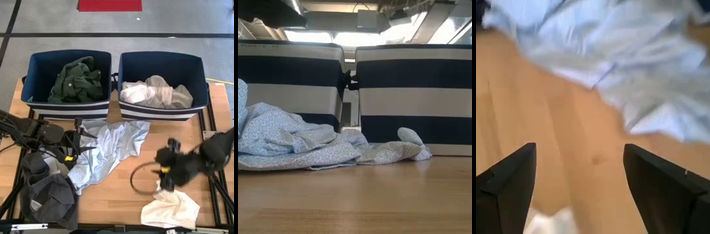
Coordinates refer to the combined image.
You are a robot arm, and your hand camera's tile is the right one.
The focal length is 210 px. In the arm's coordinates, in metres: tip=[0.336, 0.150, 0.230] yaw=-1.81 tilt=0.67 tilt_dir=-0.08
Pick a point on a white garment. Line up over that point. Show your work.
White garment: at (545, 224)
Where the gripper would land: (589, 174)
Offset right in the picture ≈ -0.068 m
Offset up in the picture ≈ -0.072 m
Picture right, in the arm's axes = (cos(yaw), sin(yaw)) = (cos(-1.81), sin(-1.81)) = (-0.237, -0.972)
Picture up, in the arm's axes = (-sin(yaw), cos(yaw)) = (0.972, -0.237)
Move = offset right × picture right + offset up × picture up = -0.068 × (-0.237, -0.972) + (-0.072) × (0.972, -0.237) = (-0.054, 0.083) m
Goal = tip + move = (0.336, 0.150) + (-0.054, 0.083) = (0.282, 0.233) m
Length of the move = √((-0.054)² + 0.083²) = 0.099 m
Already lined up (within 0.02 m)? 0.099 ≥ 0.02, so no
